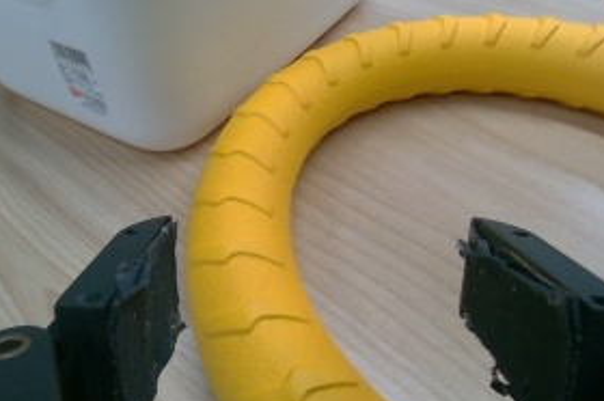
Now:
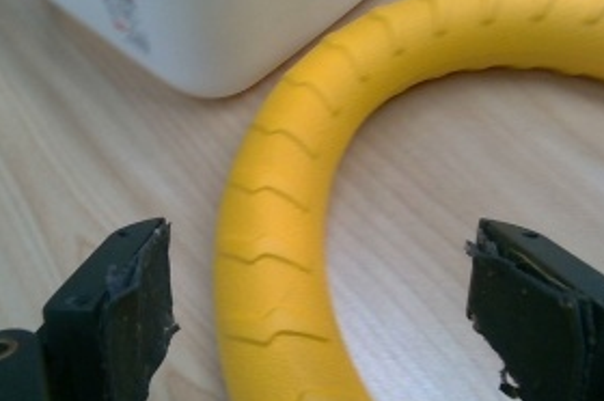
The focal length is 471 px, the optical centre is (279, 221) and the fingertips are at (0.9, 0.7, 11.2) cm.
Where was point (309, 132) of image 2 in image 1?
[264, 151]
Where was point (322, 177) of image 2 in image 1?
[282, 188]
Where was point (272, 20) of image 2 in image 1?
[217, 71]
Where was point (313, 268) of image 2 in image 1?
[285, 262]
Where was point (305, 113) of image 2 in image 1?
[257, 136]
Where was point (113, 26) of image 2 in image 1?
[70, 94]
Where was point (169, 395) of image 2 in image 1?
out of view
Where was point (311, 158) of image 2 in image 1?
[269, 172]
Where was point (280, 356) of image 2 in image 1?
[263, 340]
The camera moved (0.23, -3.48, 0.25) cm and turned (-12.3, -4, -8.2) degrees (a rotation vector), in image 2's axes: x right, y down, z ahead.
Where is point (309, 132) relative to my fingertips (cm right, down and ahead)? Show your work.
Same point in image 1: (264, 151)
Lens distortion: small
With the camera's turn undone = (264, 151) rotated by (12.3, 4, 8.2) degrees = (315, 44)
Shift in y = 44 - 132 = -88 px
Pixels from centre = 44 - 221 = -177 px
Depth = (focal length · move down - pixels from centre · move ahead) / shift = (471 · (-3.48) - (-177) · 0.25) / (-88) = (-1639.08 - (-44.25)) / (-88) = -1594.83 / (-88) = 18.1 cm
Right of the camera = (x - centre x) · depth / focal length = (309 - 279) · 18.1 / 471 = 1.2 cm
Down from the camera = (y - centre y) · depth / focal length = (132 - 221) · 18.1 / 471 = -3.4 cm
Offset = (right, down, depth) - fingertips = (1.2, -3.4, 18.1) - (0.9, 0.7, 11.2) = (0.3, -4.1, 6.9) cm
Between the fingers? no
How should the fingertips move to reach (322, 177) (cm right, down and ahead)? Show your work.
Same point in image 1: (282, 188)
Lens distortion: small
With the camera's turn undone = (282, 188) rotated by (12.3, 4, 8.2) degrees = (328, 86)
Shift in y = 86 - 177 = -91 px
Pixels from centre = 86 - 221 = -135 px
Depth = (focal length · move down - pixels from centre · move ahead) / shift = (471 · (-3.48) - (-135) · 0.25) / (-91) = (-1639.08 - (-33.75)) / (-91) = -1605.33 / (-91) = 17.6 cm
Right of the camera = (x - centre x) · depth / focal length = (322 - 279) · 17.6 / 471 = 1.6 cm
Down from the camera = (y - centre y) · depth / focal length = (177 - 221) · 17.6 / 471 = -1.6 cm
Offset = (right, down, depth) - fingertips = (1.6, -1.6, 17.6) - (0.9, 0.7, 11.2) = (0.7, -2.3, 6.4) cm
Between the fingers? no
